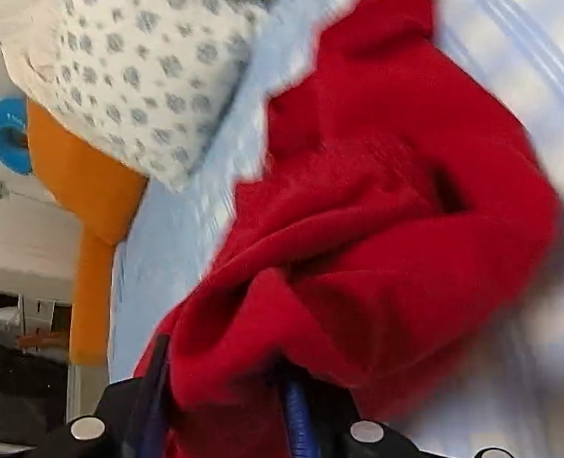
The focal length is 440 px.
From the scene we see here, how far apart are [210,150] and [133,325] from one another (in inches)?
19.45

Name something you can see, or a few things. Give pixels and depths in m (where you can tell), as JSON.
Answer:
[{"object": "orange cushion", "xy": [81, 204], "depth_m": 1.241}, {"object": "red garment", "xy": [372, 247]}, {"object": "floral pillow", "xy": [145, 76], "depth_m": 0.696}]

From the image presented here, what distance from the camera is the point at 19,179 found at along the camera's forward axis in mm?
1521

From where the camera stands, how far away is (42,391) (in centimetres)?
258.4

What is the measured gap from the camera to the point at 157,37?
658mm

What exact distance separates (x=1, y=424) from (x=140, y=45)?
2857 mm

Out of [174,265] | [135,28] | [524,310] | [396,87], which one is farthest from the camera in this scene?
[174,265]

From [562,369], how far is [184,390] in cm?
17.3

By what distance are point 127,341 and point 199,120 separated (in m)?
0.59

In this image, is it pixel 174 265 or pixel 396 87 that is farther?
pixel 174 265

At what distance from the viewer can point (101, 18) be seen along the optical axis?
2.145ft

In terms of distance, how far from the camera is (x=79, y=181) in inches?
45.74

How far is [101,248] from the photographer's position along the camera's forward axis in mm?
1344

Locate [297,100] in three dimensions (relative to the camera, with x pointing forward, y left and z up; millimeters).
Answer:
(393, -16, 119)

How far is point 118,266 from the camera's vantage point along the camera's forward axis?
127.9 cm

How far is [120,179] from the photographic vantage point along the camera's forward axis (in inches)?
44.87

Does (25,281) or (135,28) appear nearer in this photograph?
(135,28)

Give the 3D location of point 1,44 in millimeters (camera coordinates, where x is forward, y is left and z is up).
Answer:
(990, 796, 547)
